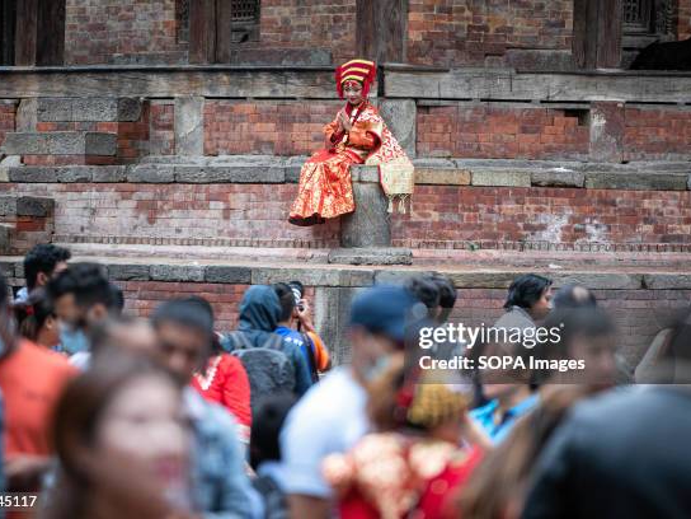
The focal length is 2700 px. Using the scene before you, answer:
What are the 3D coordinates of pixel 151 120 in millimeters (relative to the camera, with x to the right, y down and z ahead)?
(-2472, -1775, 34477)

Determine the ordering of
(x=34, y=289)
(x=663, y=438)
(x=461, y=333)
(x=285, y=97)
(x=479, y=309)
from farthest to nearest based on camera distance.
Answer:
1. (x=285, y=97)
2. (x=479, y=309)
3. (x=34, y=289)
4. (x=461, y=333)
5. (x=663, y=438)

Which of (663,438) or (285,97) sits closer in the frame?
(663,438)

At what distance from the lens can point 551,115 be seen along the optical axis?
33515 millimetres

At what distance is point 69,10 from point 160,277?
1771 centimetres

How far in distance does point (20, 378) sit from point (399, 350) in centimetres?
134

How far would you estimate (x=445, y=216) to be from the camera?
105ft

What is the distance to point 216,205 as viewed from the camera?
106ft

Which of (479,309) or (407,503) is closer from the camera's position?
(407,503)

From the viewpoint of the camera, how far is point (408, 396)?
26.8 ft

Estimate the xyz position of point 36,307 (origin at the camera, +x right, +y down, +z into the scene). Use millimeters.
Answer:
(-1656, 255, 14465)

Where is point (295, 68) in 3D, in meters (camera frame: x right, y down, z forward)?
(-0.62, -2.36, 33.35)

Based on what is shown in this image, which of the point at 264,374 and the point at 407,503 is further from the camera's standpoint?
the point at 264,374

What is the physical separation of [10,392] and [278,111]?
81.0ft

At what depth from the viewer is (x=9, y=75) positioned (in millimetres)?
35697

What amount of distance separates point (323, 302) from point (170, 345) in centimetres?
1836

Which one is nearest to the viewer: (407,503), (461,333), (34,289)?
(407,503)

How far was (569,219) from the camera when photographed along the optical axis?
3229 cm

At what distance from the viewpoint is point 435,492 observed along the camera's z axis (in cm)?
782

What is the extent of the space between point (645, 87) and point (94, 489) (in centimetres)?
2806

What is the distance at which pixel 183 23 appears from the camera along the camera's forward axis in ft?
148

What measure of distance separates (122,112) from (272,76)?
6.27 ft

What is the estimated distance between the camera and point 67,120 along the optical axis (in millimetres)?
33521
